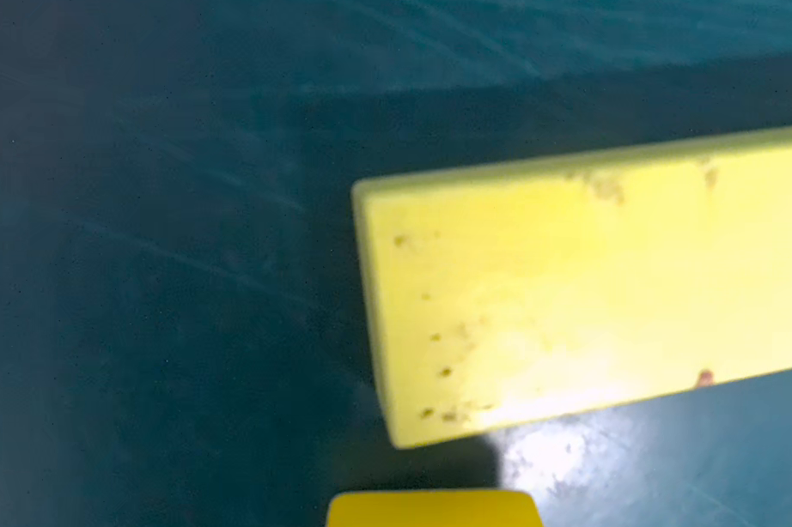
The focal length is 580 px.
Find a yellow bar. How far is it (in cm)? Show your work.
Location: (623, 275)
Edge pixels: (691, 140), (721, 381)
Size in the image = √((721 - 691)² + (381 - 140)²) = 243 px
Physical size ≈ 2.9 cm
Distance = focal length · physical size / size in the image = 580 · 2.9 / 243 = 6.9 cm
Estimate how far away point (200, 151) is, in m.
0.067
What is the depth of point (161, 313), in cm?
7.1
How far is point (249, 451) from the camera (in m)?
0.080
